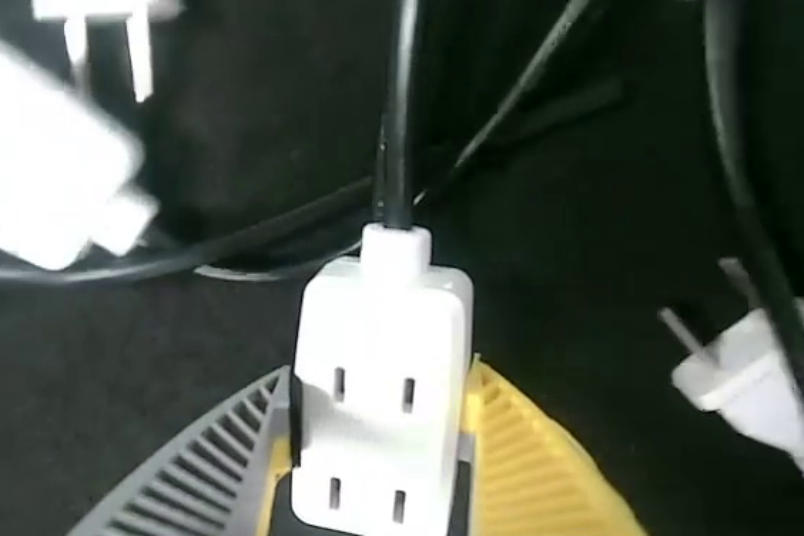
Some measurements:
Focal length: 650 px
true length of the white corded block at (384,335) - 2.3 inches
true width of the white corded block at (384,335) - 1.2 inches
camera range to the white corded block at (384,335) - 4.6 inches
